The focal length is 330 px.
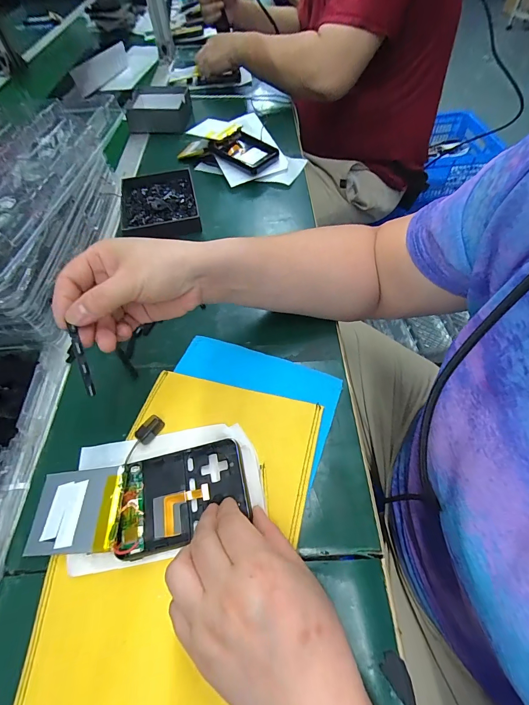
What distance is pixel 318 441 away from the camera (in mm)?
301

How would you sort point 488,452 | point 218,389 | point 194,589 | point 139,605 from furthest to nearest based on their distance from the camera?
point 218,389 → point 139,605 → point 488,452 → point 194,589

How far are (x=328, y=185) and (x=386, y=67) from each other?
236 mm

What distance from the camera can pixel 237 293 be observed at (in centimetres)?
31.4

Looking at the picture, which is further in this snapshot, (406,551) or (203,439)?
(406,551)

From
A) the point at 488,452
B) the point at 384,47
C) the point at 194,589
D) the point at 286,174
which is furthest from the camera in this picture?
the point at 384,47

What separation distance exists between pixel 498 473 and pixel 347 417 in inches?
4.96

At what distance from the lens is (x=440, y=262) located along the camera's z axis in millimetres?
270

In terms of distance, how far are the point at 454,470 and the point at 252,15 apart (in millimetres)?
1190

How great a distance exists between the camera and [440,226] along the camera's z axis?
26.1 cm

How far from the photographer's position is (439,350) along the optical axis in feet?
2.325

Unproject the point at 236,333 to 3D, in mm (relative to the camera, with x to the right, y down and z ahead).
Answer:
(-32, -22, 380)

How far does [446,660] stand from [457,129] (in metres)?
1.944

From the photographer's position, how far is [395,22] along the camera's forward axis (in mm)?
598

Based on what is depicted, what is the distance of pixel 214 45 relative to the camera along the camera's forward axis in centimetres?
71.8

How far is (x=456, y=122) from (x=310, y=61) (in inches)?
51.68

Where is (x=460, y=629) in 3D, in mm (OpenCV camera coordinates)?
(178, 251, 300)

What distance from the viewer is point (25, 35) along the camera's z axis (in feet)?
4.673

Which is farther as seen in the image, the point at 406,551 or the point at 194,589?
the point at 406,551

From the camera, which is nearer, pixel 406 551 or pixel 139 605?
pixel 139 605

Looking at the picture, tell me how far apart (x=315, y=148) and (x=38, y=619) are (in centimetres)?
91.3

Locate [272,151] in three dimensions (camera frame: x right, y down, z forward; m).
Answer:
(0.013, -0.336, 0.555)

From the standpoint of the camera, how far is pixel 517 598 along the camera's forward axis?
0.194 m
